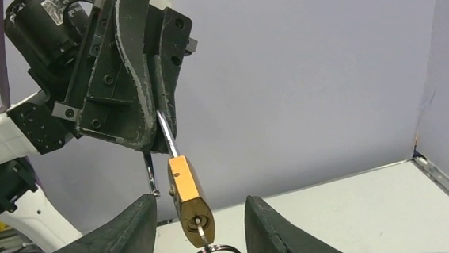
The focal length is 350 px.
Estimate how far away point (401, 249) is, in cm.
68.9
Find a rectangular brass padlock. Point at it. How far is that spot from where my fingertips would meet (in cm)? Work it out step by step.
Where the fingertips would meet: at (199, 202), depth: about 14.9 cm
Rectangular brass padlock: at (193, 212), depth: about 12.8 cm
Ahead = object depth - fingertip depth = 12.8 - 14.9 = -2.1 cm
Right of the fingertips: about -0.2 cm
Down from the fingertips: about 0.1 cm
Total distance = sqrt(ahead^2 + right^2 + down^2) = sqrt((-2.1)^2 + (-0.2)^2 + 0.1^2) = 2.1 cm
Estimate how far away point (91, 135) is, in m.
0.218
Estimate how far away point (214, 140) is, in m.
0.824
